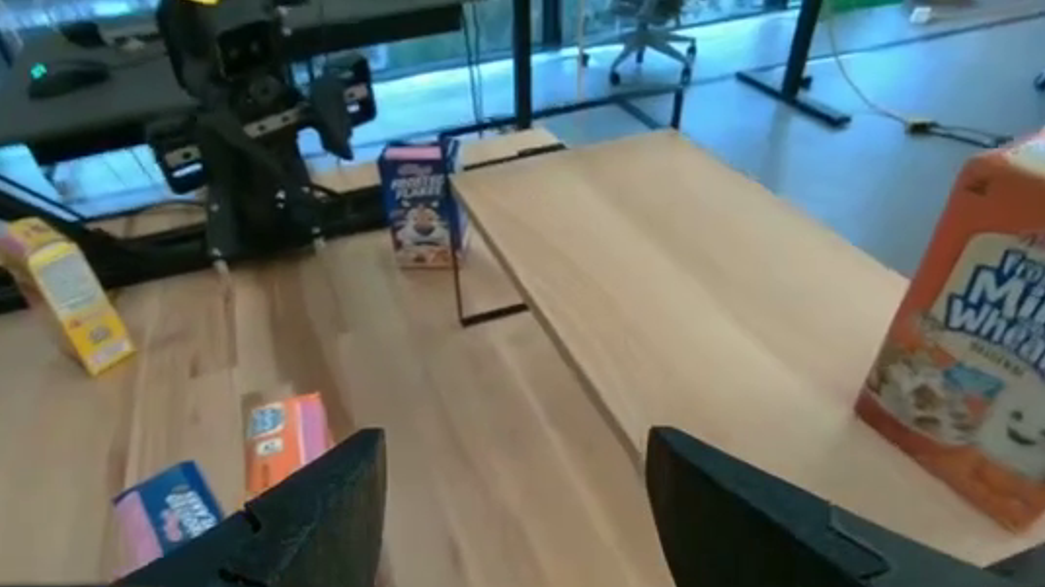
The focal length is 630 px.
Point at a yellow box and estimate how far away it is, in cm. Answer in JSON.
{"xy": [43, 258], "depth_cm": 49.5}
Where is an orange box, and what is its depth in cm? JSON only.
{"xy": [969, 389], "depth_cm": 22.5}
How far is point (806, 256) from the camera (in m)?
0.371
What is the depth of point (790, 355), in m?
0.309
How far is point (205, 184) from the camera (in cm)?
51.4
